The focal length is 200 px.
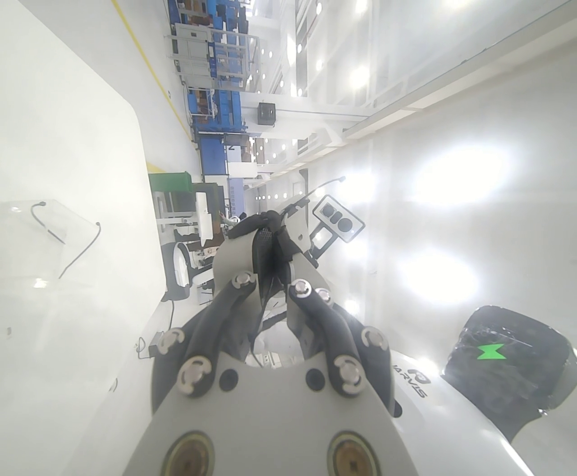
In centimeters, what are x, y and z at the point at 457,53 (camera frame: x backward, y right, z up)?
(-283.4, 253.7, 257.6)

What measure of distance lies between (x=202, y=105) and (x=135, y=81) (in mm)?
3552

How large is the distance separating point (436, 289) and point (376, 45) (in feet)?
15.729

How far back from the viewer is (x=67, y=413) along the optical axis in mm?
279

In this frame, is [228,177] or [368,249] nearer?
[368,249]

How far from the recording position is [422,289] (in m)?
3.783

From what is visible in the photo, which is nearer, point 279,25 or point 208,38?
point 208,38

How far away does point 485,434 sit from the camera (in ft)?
1.021

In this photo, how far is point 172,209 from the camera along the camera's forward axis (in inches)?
116.68

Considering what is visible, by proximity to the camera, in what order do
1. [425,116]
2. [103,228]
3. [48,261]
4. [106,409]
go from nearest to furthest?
[48,261], [103,228], [106,409], [425,116]

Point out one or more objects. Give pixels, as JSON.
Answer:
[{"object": "clear tray", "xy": [27, 252]}]

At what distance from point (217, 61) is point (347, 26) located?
2.924 metres

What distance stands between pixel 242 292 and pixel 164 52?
17.151 ft

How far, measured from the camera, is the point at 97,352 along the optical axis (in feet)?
1.150

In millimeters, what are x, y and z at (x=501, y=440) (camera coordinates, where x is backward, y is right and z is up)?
(-321, 359, -326)

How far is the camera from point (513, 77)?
259.9cm

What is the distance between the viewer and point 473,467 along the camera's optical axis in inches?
10.56

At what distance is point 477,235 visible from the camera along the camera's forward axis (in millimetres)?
3028
